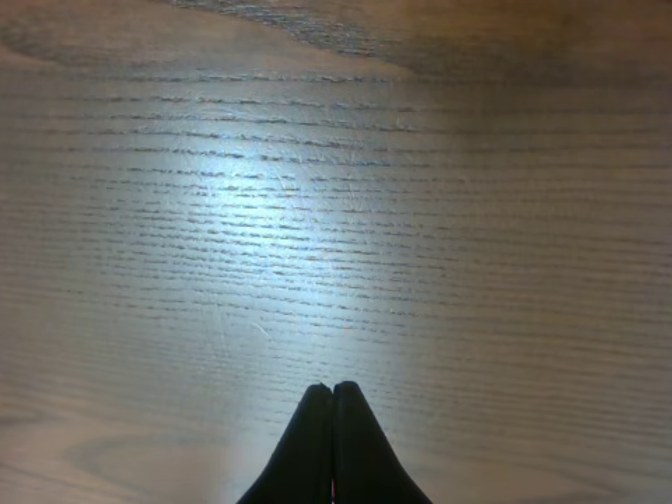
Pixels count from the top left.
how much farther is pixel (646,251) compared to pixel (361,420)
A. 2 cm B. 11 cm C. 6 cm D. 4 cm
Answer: C
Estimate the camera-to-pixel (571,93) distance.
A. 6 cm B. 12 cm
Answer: B
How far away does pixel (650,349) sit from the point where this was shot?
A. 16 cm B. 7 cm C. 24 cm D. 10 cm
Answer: A
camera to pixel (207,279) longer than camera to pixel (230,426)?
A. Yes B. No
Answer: B
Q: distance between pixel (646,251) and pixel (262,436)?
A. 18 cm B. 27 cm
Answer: A
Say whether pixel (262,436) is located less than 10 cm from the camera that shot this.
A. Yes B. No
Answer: B
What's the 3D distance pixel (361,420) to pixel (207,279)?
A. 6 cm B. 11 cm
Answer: B
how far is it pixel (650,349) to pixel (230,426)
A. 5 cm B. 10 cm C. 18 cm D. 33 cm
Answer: C
